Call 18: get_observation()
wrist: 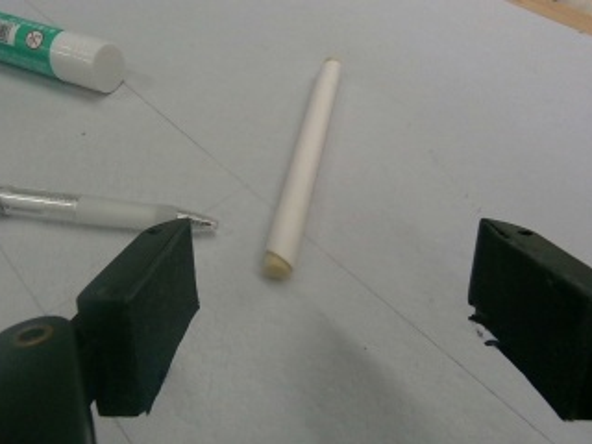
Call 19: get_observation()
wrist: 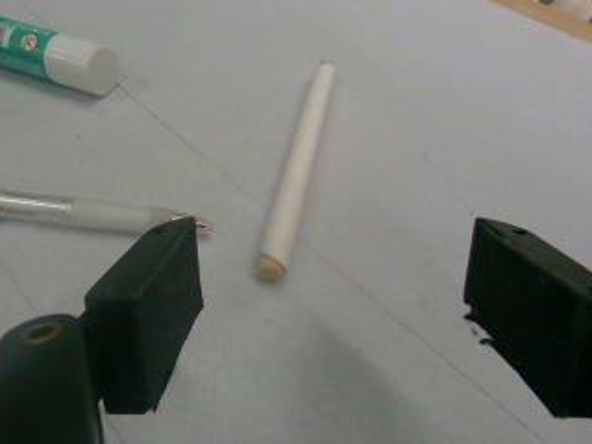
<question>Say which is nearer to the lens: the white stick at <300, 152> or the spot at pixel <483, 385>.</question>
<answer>spot at pixel <483, 385></answer>
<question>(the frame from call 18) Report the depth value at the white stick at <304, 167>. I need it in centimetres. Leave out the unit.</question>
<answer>18.3</answer>
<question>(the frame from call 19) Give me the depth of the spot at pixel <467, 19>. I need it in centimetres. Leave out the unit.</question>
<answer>31.4</answer>
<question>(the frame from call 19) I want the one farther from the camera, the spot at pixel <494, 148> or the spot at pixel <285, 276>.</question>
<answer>spot at pixel <494, 148></answer>
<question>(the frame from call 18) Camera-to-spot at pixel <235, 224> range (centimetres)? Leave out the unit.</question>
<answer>17.0</answer>
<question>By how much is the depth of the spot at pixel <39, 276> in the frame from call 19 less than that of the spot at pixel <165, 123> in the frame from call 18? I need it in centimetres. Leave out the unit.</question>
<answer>5.6</answer>
